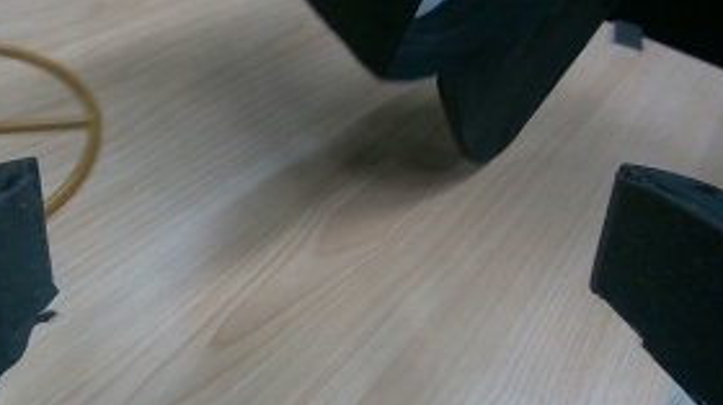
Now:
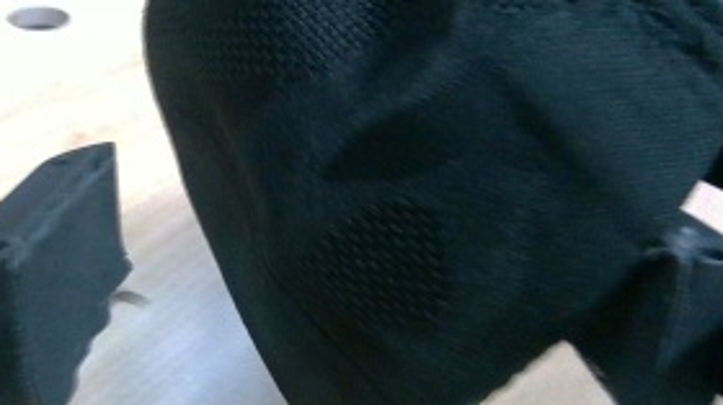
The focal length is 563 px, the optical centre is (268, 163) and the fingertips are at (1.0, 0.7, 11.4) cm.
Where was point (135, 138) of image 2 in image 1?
[155, 7]
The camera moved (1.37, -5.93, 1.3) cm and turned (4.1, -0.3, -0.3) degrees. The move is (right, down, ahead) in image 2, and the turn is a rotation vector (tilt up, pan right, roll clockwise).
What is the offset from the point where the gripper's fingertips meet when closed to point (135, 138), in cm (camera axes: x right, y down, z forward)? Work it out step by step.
In image 1: (155, 7)
Lens distortion: small
Without the rotation = (155, 7) rotated by (-4.1, 0.3, 0.3) degrees = (161, 49)
Parallax in y = 49 − 138 = -89 px
Pixels from centre = 49 − 163 = -114 px
Depth = (focal length × move down − pixels from centre × move ahead) / parallax = (563 × (-5.93) − (-114) × 1.3) / (-89) = (-3338.59 − (-148.2)) / (-89) = -3190.39 / (-89) = 35.8 cm
Right of the camera = (x − centre x) × depth / focal length = (135 − 268) × 35.8 / 563 = -8.5 cm
Down from the camera = (y − centre y) × depth / focal length = (138 − 163) × 35.8 / 563 = -1.6 cm
From the fingertips = (right, down, depth) − fingertips = (-8.5, -1.6, 35.8) − (1.0, 0.7, 11.4) = (-9.5, -2.3, 24.4) cm
Between the fingers? no
